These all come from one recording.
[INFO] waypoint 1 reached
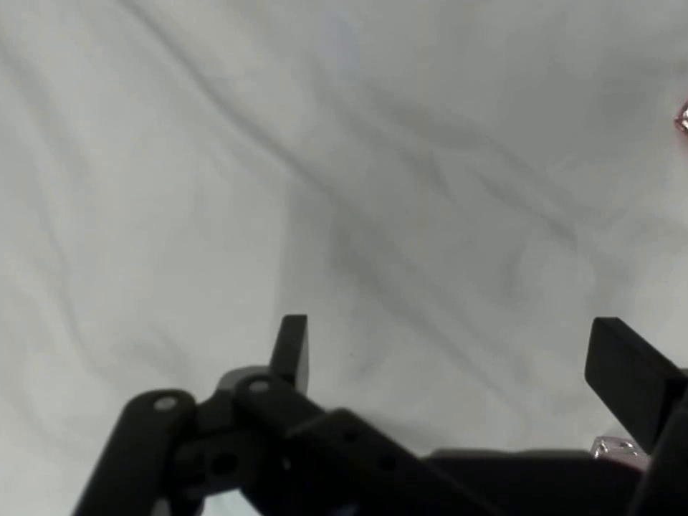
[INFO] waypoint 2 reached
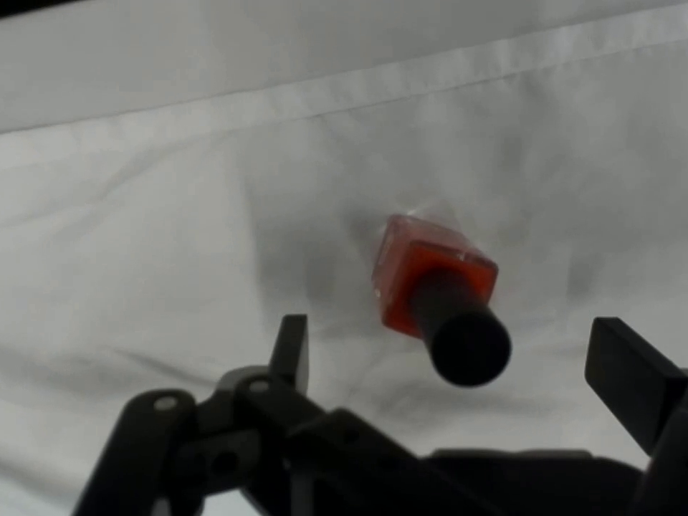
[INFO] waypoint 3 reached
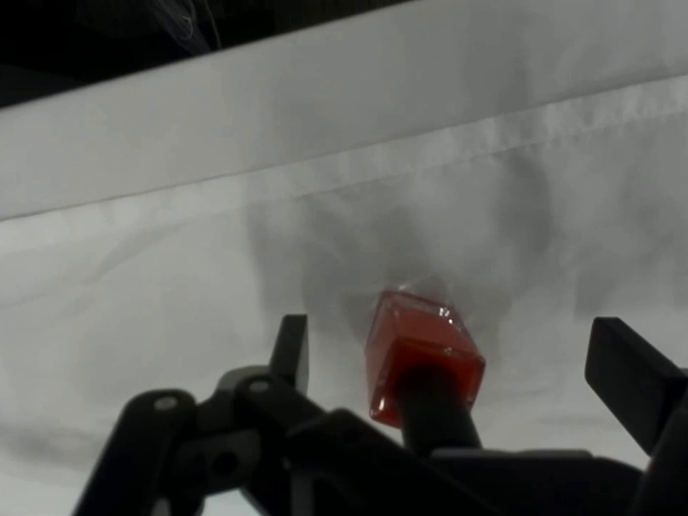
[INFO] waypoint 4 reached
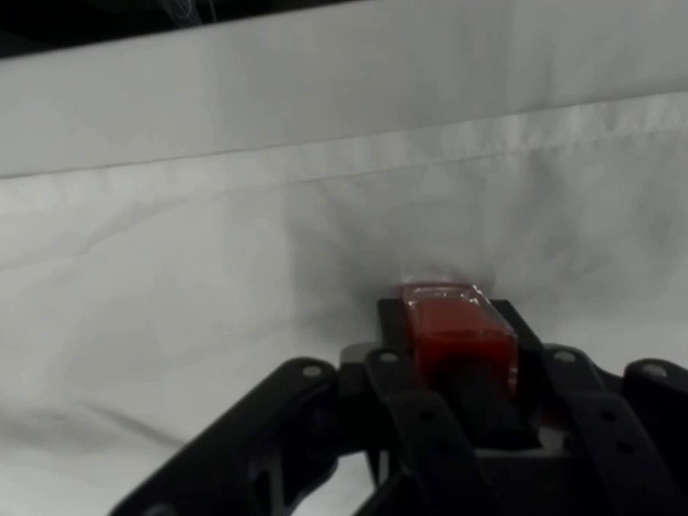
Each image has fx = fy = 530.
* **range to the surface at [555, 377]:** 119 millimetres
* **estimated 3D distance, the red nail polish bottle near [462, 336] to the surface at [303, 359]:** 42 millimetres
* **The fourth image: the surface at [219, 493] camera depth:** 85 millimetres
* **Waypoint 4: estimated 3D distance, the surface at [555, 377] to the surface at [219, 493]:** 77 millimetres
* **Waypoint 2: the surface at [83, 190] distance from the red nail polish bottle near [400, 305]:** 115 millimetres
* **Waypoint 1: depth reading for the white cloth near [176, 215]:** 230 millimetres
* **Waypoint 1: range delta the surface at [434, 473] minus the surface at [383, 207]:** -152 millimetres
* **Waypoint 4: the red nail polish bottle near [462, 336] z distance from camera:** 135 millimetres
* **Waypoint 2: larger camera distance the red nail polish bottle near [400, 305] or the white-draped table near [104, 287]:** The white-draped table
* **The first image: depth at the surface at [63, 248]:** 231 millimetres
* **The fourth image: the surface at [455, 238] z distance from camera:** 172 millimetres
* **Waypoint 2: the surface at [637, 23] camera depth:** 169 millimetres
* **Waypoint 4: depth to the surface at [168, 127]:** 162 millimetres
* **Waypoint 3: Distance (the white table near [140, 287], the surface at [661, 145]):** 180 millimetres
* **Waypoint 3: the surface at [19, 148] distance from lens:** 172 millimetres
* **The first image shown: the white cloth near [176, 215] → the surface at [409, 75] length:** 116 millimetres
